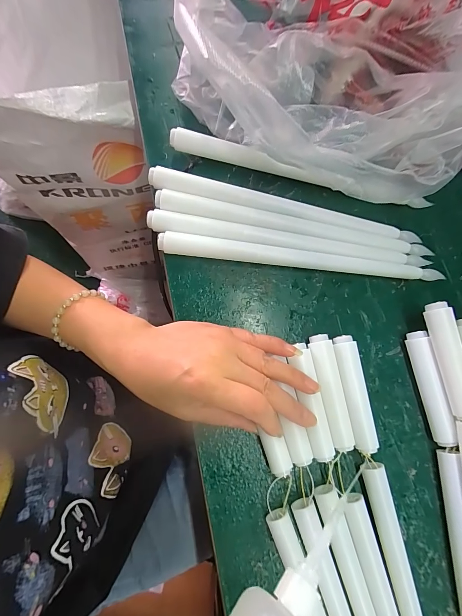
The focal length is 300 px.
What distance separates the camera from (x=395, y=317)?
26.1cm

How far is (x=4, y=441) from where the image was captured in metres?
0.209

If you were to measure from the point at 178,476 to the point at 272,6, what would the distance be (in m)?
0.559

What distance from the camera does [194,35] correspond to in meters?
0.263

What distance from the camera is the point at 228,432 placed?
0.776ft

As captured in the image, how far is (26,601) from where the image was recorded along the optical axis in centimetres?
20.5

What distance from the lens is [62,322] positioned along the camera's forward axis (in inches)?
9.85

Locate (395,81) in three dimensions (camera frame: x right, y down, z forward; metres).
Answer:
(0.143, -0.197, 0.257)

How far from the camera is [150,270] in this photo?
98.7cm

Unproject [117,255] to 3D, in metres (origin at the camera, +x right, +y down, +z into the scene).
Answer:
(-0.333, -0.153, 0.864)

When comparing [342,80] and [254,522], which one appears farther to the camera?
[342,80]

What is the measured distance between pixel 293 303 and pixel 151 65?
31.1 cm

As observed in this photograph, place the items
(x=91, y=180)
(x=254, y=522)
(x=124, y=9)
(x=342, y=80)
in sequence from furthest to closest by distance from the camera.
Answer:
1. (x=91, y=180)
2. (x=124, y=9)
3. (x=342, y=80)
4. (x=254, y=522)

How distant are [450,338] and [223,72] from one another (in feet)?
0.875

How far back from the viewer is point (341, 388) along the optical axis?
237 millimetres

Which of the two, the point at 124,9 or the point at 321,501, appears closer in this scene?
the point at 321,501

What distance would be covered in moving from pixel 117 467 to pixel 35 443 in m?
0.141

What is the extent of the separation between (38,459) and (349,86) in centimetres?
42.4

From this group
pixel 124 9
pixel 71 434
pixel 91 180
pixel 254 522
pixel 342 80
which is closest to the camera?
pixel 254 522

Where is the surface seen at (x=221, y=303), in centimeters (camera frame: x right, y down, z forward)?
(-0.9, -0.4, 26.3)

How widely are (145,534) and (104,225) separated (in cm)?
58.6

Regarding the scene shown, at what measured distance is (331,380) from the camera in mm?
237
